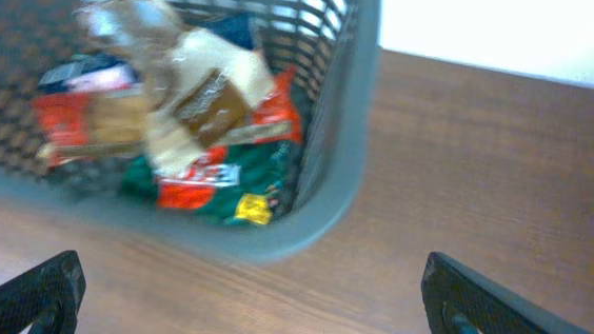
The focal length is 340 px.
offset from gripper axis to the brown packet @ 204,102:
2.4 inches to the left, 2.2 inches down
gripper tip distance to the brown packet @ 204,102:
13.1 inches
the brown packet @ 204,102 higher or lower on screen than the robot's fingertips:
higher
